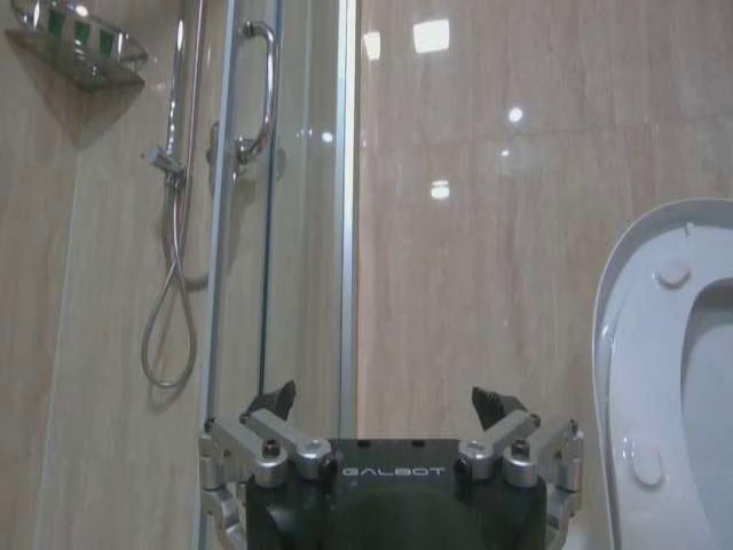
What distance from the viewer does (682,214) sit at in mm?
548

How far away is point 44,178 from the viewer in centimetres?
85.6

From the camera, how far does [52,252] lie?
870 millimetres

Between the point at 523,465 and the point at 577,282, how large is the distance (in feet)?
2.158

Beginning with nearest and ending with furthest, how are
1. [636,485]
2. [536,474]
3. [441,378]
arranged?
[536,474]
[636,485]
[441,378]

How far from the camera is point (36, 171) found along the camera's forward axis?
0.840m

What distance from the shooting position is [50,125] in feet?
2.859

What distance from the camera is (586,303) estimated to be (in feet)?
2.207

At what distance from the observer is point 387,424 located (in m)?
0.708

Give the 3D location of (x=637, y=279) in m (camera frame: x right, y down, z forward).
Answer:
(0.384, -0.004, 0.526)

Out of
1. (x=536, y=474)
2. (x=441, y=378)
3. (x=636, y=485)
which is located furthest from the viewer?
(x=441, y=378)

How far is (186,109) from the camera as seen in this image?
890 millimetres

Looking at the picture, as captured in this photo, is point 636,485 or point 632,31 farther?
point 632,31

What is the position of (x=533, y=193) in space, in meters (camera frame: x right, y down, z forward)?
(0.322, -0.132, 0.726)

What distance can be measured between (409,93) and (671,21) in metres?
0.525

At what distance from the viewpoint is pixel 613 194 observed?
694mm

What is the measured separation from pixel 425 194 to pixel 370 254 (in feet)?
0.487

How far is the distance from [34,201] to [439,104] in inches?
36.23

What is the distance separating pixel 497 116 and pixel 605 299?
373mm

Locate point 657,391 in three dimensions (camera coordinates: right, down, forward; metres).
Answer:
(0.369, 0.103, 0.469)

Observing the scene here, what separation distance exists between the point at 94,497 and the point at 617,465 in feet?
3.214

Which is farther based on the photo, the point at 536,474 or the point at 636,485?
the point at 636,485

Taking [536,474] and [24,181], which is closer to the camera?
[536,474]
